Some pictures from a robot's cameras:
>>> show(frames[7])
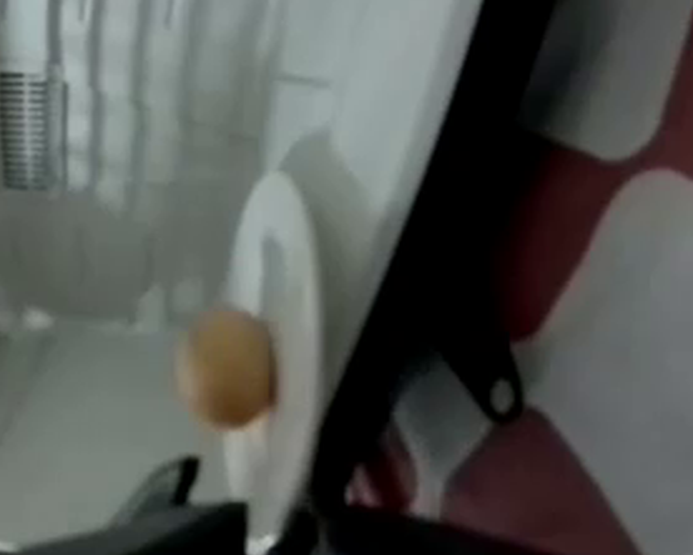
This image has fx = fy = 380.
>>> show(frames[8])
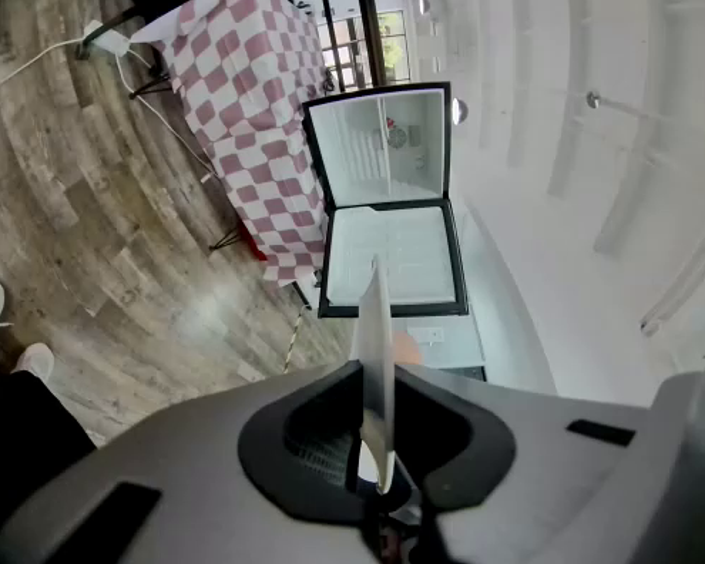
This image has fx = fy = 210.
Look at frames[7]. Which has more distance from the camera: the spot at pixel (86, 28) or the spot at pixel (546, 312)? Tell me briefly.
It would be the spot at pixel (86, 28).

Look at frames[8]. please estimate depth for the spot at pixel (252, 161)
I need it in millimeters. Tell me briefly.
About 612 mm.

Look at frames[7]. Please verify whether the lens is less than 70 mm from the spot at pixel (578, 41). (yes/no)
no

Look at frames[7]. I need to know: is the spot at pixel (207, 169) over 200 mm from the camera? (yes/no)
yes

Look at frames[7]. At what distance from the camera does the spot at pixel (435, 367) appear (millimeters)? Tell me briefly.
It's about 155 mm away.

